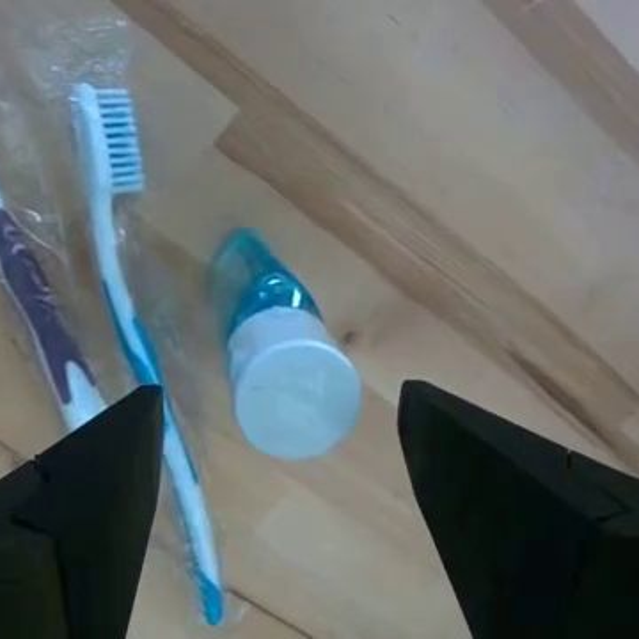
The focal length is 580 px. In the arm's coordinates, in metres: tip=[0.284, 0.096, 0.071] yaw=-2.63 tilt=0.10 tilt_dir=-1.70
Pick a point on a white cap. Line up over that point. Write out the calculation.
White cap: at (284, 371)
Where the gripper would land: (294, 412)
Error right in the image ≈ -0.003 m
Error up in the image ≈ 0.011 m
Image right, in the arm's axes = (cos(yaw), sin(yaw)) = (cos(-2.63), sin(-2.63)) = (-0.872, -0.490)
Image up, in the arm's axes = (-sin(yaw), cos(yaw)) = (0.490, -0.872)
Move = error right · image right + error up · image up = -0.003 · (-0.872, -0.490) + 0.011 · (0.490, -0.872) = (0.008, -0.008) m
New position = tip + move = (0.284, 0.096) + (0.008, -0.008) = (0.292, 0.088) m
Length of the move = √(0.008² + (-0.008)²) = 0.011 m
Lined up to begin with (within 0.02 m)? 0.011 < 0.02, so yes
